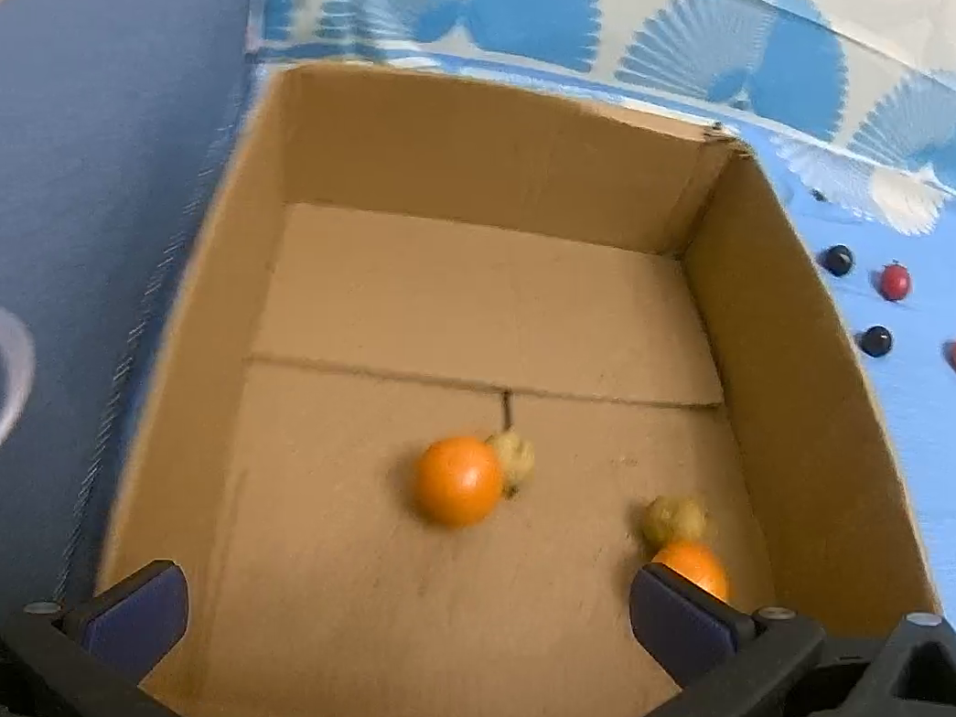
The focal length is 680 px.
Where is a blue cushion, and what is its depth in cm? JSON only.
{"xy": [68, 133], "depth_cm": 27.2}
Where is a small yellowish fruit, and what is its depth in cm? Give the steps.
Pixel: (510, 446)
Opposite edges: (505, 430), (524, 483)
Span in the image = √((524 - 505)² + (483 - 430)²) = 56 px
True span ≈ 2.6 cm
Depth = focal length · true span / span in the image = 680 · 2.6 / 56 = 31.6 cm
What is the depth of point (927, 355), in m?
0.45
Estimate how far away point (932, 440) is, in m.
0.40
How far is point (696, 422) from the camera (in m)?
0.35
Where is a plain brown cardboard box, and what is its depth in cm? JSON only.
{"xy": [413, 248], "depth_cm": 40.1}
